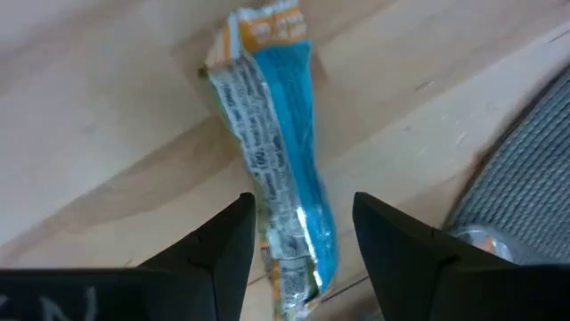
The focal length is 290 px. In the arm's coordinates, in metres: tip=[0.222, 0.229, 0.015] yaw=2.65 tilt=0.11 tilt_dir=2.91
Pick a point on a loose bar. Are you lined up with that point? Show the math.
Loose bar: pixel (283, 165)
Spot straight below the gripper: (310, 205)
Error right in the picture: about -0.010 m
Error up in the picture: about 0.017 m
Picture right, in the arm's axes = (cos(yaw), sin(yaw)) = (cos(2.65), sin(2.65)) = (-0.882, 0.472)
Picture up, in the arm's axes = (-sin(yaw), cos(yaw)) = (-0.472, -0.882)
Move = error right * picture right + error up * picture up = -0.010 * (-0.882, 0.472) + 0.017 * (-0.472, -0.882) = (0.001, -0.020) m
New position = tip + move = (0.222, 0.229) + (0.001, -0.020) = (0.223, 0.209) m
Distance to move = sqrt(0.001^2 + (-0.020)^2) = 0.02002 m
Lined up (within 0.02 m)? 0.02002 >= 0.02, so no
